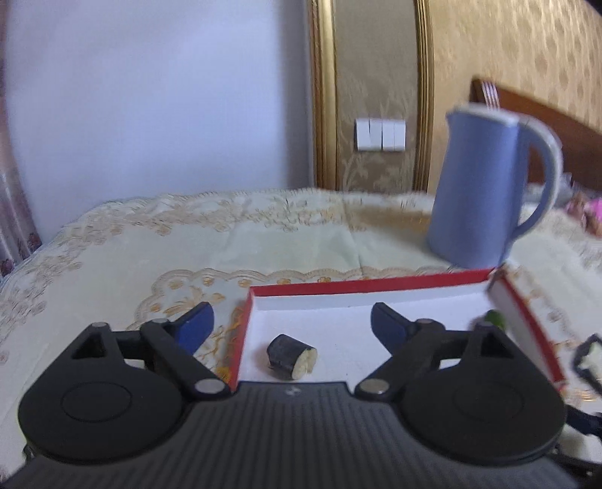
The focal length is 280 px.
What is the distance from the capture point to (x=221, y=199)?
0.622 meters

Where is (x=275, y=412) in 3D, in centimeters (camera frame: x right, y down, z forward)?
(-0.4, 3.8, 5.2)

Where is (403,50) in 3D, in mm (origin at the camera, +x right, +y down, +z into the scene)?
(350, -589, 687)

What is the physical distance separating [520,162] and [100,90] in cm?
114.1

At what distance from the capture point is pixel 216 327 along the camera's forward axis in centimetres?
29.4

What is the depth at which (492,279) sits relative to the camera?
0.298 m

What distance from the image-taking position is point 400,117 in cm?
79.4

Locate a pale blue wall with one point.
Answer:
(158, 112)

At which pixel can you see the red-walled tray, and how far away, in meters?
(376, 285), 0.305 meters

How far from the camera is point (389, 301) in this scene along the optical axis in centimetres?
31.0

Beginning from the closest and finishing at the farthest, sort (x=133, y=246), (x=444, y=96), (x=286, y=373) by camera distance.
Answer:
(x=286, y=373) → (x=133, y=246) → (x=444, y=96)

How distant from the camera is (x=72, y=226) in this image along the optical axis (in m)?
0.551

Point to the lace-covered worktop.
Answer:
[187, 240]

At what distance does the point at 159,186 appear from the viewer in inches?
35.18

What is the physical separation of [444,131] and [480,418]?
105.4cm

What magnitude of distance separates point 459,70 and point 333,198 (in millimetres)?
766

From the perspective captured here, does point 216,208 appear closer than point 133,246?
No

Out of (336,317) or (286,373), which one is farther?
(336,317)

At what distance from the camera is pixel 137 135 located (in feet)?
2.635

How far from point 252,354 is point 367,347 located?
116 millimetres
